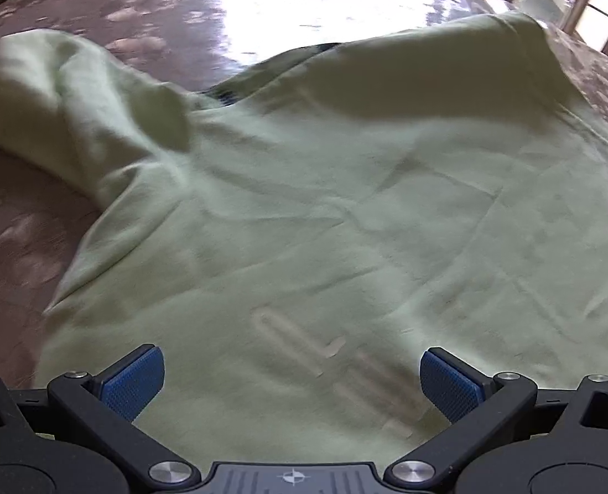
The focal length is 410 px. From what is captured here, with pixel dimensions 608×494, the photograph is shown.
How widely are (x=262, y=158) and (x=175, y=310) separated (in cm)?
12.5

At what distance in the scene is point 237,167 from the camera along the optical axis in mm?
279

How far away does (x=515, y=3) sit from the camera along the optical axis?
1.88 meters

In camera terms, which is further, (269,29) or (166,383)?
(269,29)

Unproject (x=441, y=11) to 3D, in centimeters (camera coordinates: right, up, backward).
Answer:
(19.4, 32.8, -48.8)

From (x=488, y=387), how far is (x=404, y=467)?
0.152 ft

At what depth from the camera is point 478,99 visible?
0.36 m

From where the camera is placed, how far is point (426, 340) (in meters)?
0.23

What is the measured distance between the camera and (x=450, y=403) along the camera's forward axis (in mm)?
114

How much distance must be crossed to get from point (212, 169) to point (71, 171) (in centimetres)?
9.9

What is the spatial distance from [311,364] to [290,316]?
2.9 cm

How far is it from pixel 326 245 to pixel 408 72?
0.20 metres

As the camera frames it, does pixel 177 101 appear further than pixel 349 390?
Yes

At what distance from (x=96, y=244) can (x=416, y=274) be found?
0.615ft

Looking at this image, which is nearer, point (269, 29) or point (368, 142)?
point (368, 142)

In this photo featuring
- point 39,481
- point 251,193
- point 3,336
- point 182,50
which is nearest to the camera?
point 39,481

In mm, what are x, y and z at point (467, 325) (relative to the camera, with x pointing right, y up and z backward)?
(100, -47, -235)

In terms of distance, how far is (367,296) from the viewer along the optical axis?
23.8 cm

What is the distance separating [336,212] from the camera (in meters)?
0.27

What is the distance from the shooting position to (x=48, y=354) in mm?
180

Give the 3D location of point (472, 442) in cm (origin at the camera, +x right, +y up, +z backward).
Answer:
(3.2, -3.6, -6.7)

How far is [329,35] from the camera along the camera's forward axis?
396 mm

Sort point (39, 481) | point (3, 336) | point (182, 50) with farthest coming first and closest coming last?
point (182, 50), point (3, 336), point (39, 481)
